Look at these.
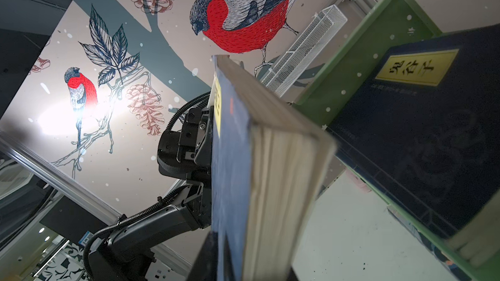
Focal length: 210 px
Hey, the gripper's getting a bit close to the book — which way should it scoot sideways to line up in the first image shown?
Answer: Right.
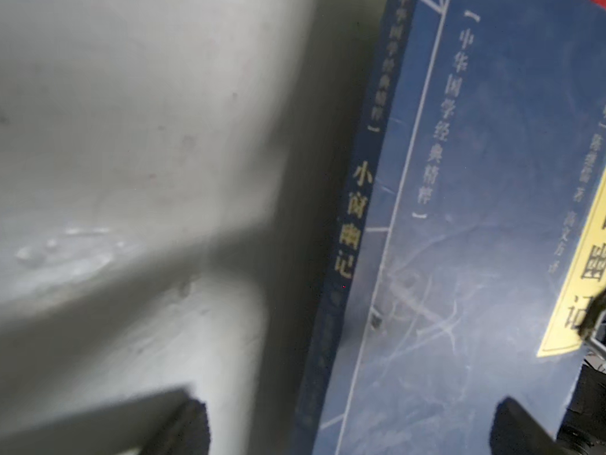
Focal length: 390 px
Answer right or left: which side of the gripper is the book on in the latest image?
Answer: Right.
